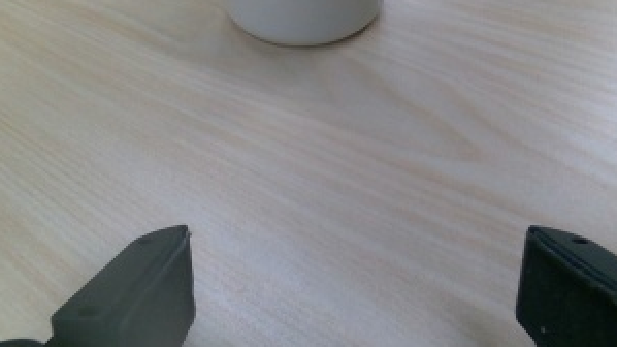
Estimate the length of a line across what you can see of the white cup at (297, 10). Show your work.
Actual span ≈ 6.1 cm
Edges: (228, 10), (378, 10)
Apparent span = 378 - 228 = 150 px
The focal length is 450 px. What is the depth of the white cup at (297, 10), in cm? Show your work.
Distance = focal length * actual span / apparent span = 450 * 6.1 / 150 = 18.3 cm
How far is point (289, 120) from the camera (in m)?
0.163
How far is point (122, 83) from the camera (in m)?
0.176
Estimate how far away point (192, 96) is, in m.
0.171
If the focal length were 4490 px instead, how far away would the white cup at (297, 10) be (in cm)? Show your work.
Distance = focal length * actual span / apparent span = 4490 * 6.1 / 150 = 182.6 cm
